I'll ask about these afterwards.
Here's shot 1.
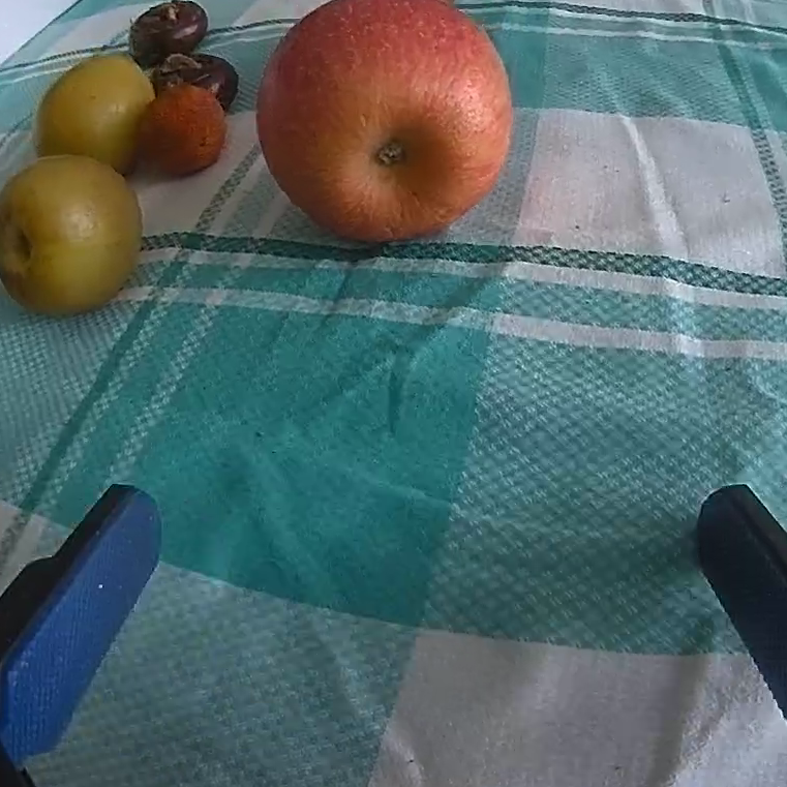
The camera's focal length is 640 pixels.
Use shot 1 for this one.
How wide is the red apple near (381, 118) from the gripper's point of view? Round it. 6 centimetres
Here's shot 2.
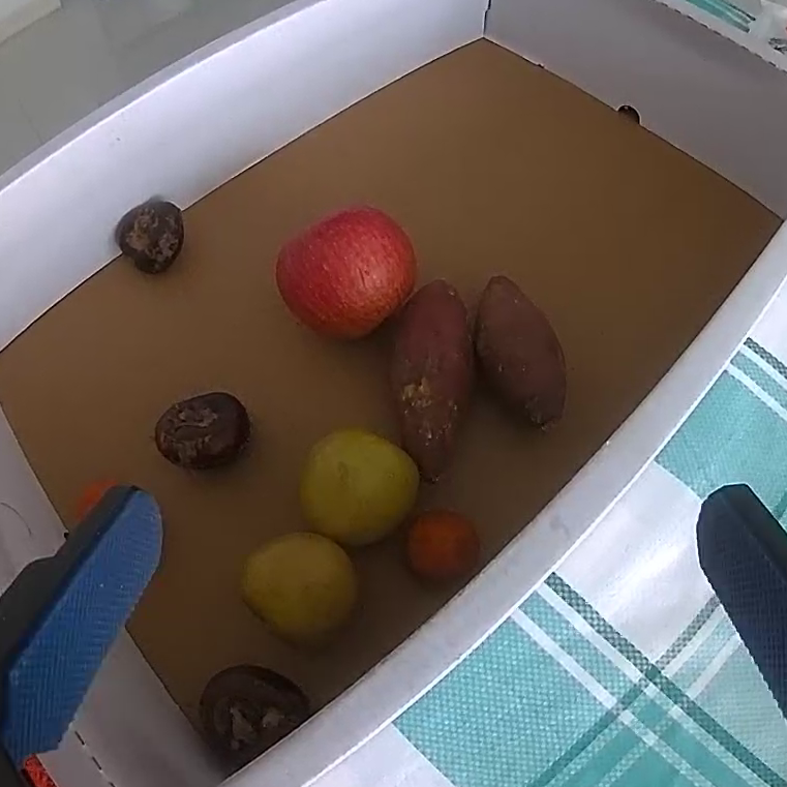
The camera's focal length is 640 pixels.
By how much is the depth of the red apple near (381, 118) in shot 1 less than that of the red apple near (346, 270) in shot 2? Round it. 15 centimetres
